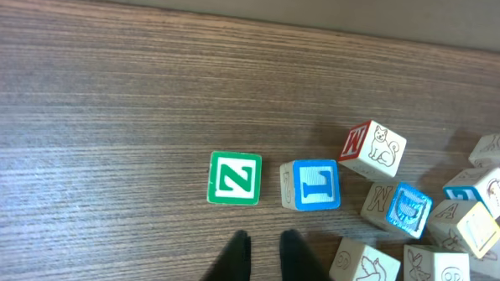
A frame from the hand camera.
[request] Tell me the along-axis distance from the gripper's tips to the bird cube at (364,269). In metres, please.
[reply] 0.046 m
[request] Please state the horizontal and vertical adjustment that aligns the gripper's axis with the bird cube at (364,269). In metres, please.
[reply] right: 0.060 m, down: 0.069 m
